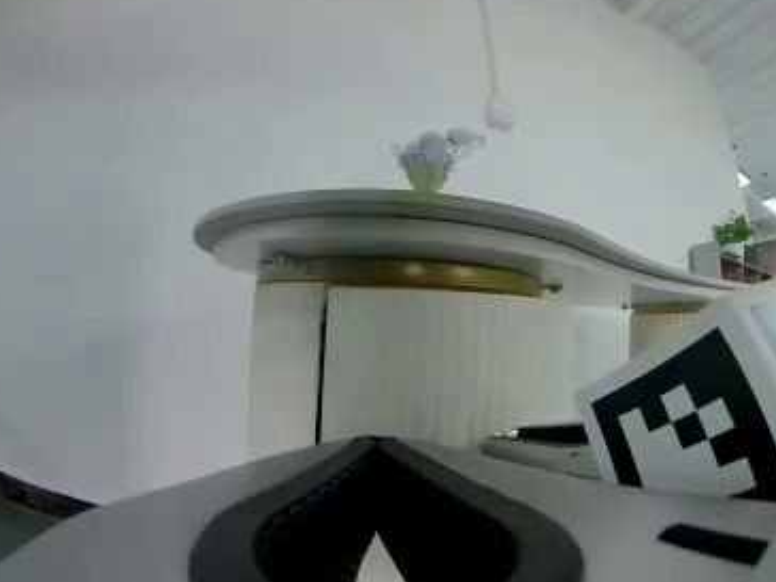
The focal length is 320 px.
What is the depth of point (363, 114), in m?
0.87
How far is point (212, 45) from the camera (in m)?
0.81
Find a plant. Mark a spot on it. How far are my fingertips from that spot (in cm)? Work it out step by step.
Where the fingertips would meet: pixel (395, 424), depth ~ 11.0 cm
Plant: pixel (425, 158), depth ~ 62.6 cm
Forward = object depth - fingertip depth = 62.6 - 11.0 = 51.6 cm
Right of the fingertips ~ 9.8 cm
Down from the fingertips ~ -29.2 cm
Total distance = sqrt(forward**2 + right**2 + down**2) = sqrt(51.6**2 + 9.8**2 + (-29.2)**2) = 60.1 cm
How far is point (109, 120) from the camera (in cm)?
73.1
